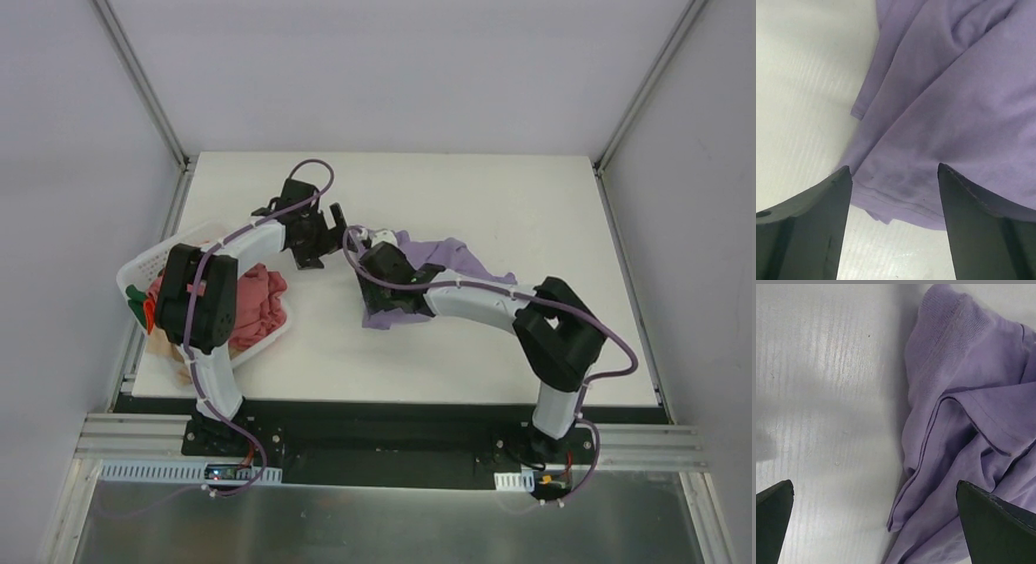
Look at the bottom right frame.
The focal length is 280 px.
Does the shirt @ (988, 423) lie left or right of the jaws?
=> right
How far does the arm still need to advance before the fingertips are even with the shirt @ (988, 423), in meters?
=> 0.048 metres
